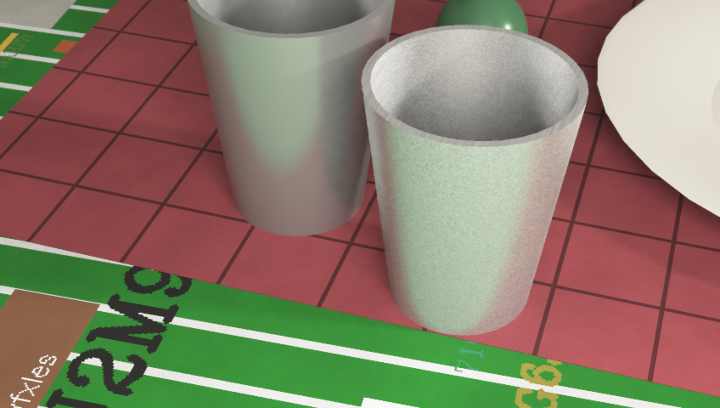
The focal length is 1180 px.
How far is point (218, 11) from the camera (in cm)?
44.8
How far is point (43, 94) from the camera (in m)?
0.541
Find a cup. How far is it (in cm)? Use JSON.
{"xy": [468, 190], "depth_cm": 36.9}
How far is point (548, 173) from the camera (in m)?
0.375
